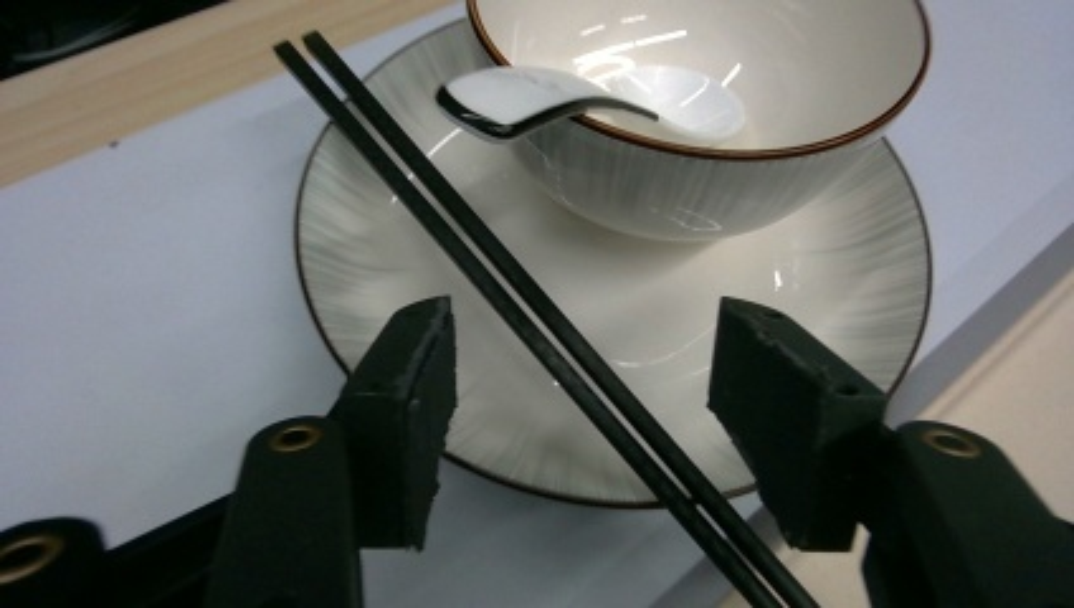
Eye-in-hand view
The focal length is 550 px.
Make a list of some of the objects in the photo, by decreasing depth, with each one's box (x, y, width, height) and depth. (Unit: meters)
- white ceramic plate: [296, 23, 634, 481], 0.167 m
- white ceramic bowl: [469, 0, 461, 241], 0.162 m
- white soup spoon: [436, 66, 309, 81], 0.093 m

